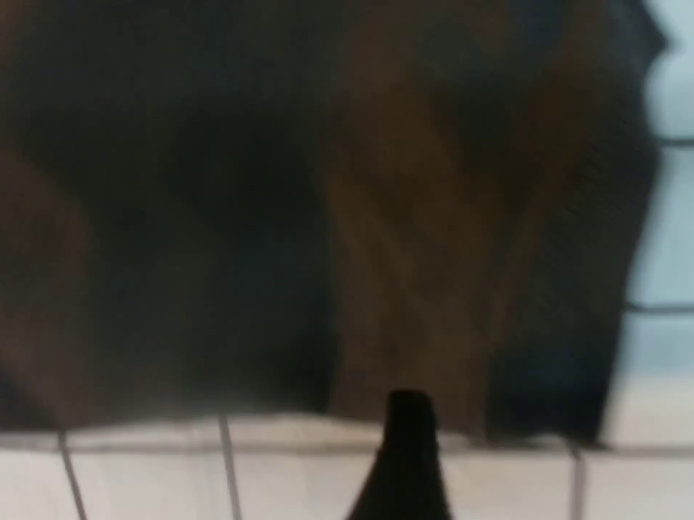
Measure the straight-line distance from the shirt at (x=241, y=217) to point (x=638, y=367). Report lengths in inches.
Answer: about 4.0 inches
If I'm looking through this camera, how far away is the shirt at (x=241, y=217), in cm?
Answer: about 15.8 centimetres
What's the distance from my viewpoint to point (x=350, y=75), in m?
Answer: about 0.144 metres
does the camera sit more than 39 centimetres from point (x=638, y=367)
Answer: no
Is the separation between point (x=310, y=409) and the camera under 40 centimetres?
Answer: yes
